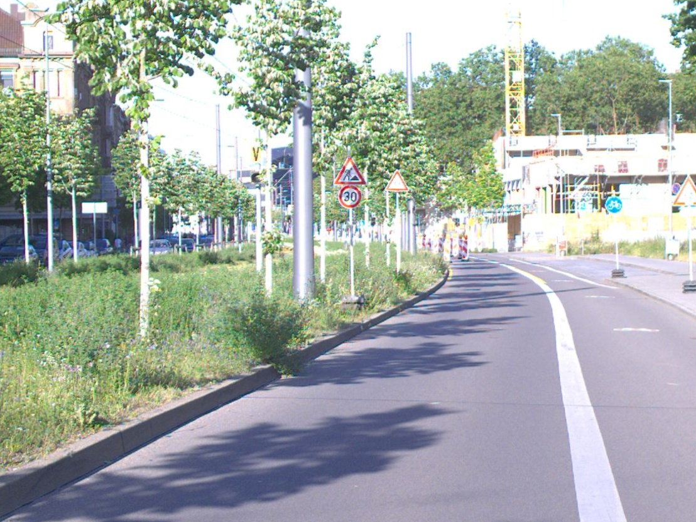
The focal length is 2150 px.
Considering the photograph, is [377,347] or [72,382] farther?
[377,347]

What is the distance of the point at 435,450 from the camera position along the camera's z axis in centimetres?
1517

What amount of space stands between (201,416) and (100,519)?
5.42 m

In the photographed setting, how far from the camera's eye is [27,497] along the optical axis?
1162 centimetres

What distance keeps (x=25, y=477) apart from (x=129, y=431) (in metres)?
2.69

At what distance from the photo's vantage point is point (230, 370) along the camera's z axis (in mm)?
20619

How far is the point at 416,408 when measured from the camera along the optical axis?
18.6m

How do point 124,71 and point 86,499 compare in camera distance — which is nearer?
point 86,499

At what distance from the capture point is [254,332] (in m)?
22.2

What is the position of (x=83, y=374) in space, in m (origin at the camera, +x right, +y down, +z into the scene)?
(-1.87, 0.80, 15.32)

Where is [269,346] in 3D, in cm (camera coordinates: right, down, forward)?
(-81, 87, 2221)

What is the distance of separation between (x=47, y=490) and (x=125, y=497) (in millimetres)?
521

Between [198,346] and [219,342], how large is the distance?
737 mm

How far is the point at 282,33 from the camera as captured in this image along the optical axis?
106 ft

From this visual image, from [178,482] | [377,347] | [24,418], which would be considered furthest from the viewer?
[377,347]

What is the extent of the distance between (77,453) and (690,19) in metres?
66.2

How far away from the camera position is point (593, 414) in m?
18.5

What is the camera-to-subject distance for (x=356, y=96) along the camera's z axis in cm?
4280

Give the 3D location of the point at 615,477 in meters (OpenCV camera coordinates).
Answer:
(1.70, 1.37, 13.63)

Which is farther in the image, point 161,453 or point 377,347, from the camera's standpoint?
point 377,347

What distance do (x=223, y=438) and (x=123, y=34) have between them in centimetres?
826

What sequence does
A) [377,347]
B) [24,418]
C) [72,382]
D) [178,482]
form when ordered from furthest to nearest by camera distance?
1. [377,347]
2. [72,382]
3. [24,418]
4. [178,482]

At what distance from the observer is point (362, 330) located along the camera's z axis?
30466 mm
